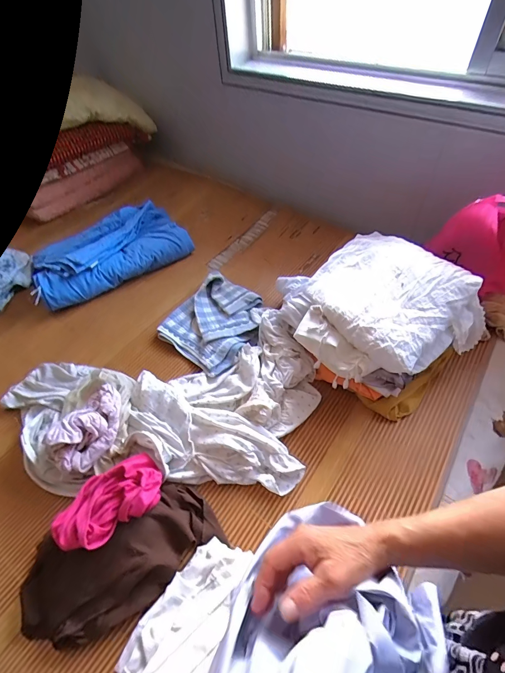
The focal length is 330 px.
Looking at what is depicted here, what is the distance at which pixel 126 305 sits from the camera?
3.244ft

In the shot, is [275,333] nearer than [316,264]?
Yes

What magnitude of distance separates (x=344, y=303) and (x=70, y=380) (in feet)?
2.160

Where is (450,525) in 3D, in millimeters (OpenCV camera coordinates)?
(180, 172, 304)

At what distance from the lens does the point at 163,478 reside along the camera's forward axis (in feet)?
2.041

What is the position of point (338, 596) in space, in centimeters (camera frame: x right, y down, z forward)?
(7.4, 22.5, 29.0)

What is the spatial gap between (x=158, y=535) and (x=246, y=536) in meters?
0.151

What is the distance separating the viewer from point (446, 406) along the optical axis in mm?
708

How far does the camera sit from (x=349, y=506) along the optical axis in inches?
23.58

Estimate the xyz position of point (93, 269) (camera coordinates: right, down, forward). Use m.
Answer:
(-0.474, -0.200, 0.998)

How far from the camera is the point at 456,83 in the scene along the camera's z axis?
0.827 metres

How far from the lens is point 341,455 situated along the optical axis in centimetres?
65.0

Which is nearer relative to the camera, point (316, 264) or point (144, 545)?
point (144, 545)

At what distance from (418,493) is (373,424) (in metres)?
0.145

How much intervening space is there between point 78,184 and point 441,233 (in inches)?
53.42

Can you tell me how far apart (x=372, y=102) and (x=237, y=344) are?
76.5cm

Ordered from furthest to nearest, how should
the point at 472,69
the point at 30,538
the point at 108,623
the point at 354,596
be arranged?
the point at 472,69, the point at 30,538, the point at 108,623, the point at 354,596

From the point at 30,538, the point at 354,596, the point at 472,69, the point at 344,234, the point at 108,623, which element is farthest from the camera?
the point at 344,234

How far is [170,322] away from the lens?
35.79 inches

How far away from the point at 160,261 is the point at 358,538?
37.84 inches

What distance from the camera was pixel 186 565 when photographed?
1.846ft

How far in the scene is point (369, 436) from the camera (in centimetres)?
67.8

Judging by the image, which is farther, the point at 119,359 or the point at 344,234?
the point at 344,234
